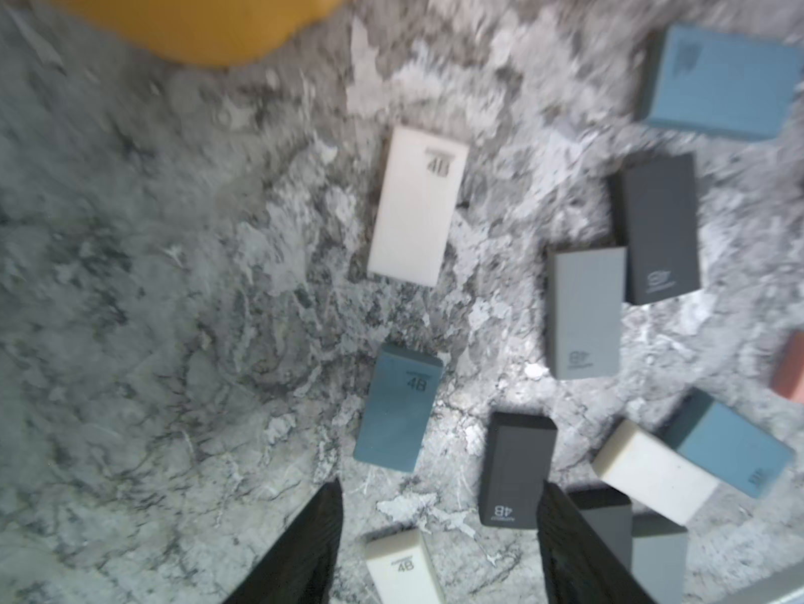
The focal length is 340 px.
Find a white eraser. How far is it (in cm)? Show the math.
Position in the image: (401, 571)
Edge pixels: (373, 581), (431, 561)
Apparent size = √((431 − 373)² + (581 − 561)²) = 61 px
Physical size ≈ 2.6 cm
Distance = focal length × physical size / apparent size = 340 × 2.6 / 61 = 14.5 cm
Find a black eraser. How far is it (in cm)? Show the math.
Position in the image: (516, 468)
Edge pixels: (482, 466), (548, 475)
Apparent size = √((548 − 482)² + (475 − 466)²) = 67 px
Physical size ≈ 2.6 cm
Distance = focal length × physical size / apparent size = 340 × 2.6 / 67 = 13.2 cm
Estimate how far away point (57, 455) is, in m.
0.137
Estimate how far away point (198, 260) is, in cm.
12.0
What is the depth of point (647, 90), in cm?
10.8
